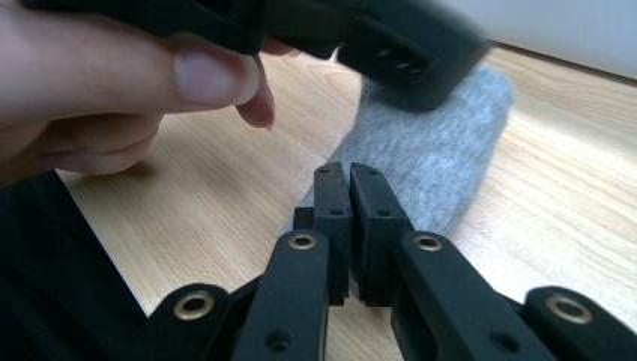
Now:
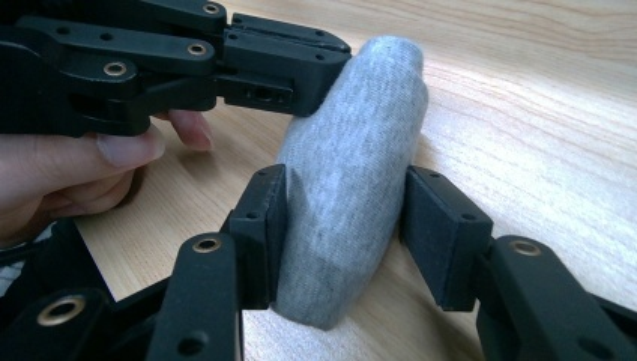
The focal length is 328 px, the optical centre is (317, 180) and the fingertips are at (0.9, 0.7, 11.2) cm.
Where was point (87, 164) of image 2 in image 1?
[151, 85]
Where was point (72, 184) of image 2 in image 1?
[114, 110]
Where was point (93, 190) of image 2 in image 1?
[109, 140]
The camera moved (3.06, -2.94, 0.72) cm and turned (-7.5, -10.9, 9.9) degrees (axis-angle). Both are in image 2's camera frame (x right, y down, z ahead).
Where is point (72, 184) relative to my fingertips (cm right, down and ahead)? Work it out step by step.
Same point in image 1: (114, 110)
Lens distortion: small
With the camera's turn undone = (114, 110) rotated by (7.5, 10.9, -9.9) degrees = (176, 102)
Shift in x = 176 - 72 = 104 px
Pixels from centre = 176 - 317 = -141 px
Depth = (focal length * move right - pixels from centre * move ahead) / shift = (328 * 3.06 - (-141) * 0.72) / 104 = (1003.68 - (-101.52)) / 104 = 1105.2 / 104 = 10.6 cm
Right of the camera = (x - centre x) * depth / focal length = (72 - 317) * 10.6 / 328 = -7.9 cm
Down from the camera = (y - centre y) * depth / focal length = (184 - 180) * 10.6 / 328 = 0.1 cm
Offset = (right, down, depth) - fingertips = (-7.9, 0.1, 10.6) - (0.9, 0.7, 11.2) = (-8.8, -0.6, -0.6) cm
Between the fingers? no
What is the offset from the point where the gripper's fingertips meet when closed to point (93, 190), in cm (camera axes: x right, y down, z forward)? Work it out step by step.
Same point in image 1: (109, 140)
Lens distortion: small
With the camera's turn undone = (109, 140) rotated by (7.5, 10.9, -9.9) degrees = (178, 130)
Shift in x = 178 - 93 = 85 px
Pixels from centre = 178 - 317 = -139 px
Depth = (focal length * move right - pixels from centre * move ahead) / shift = (328 * 3.06 - (-139) * 0.72) / 85 = (1003.68 - (-100.08)) / 85 = 1103.76 / 85 = 13.0 cm
Right of the camera = (x - centre x) * depth / focal length = (93 - 317) * 13.0 / 328 = -8.9 cm
Down from the camera = (y - centre y) * depth / focal length = (190 - 180) * 13.0 / 328 = 0.4 cm
Offset = (right, down, depth) - fingertips = (-8.9, 0.4, 13.0) - (0.9, 0.7, 11.2) = (-9.8, -0.3, 1.8) cm
Between the fingers? no
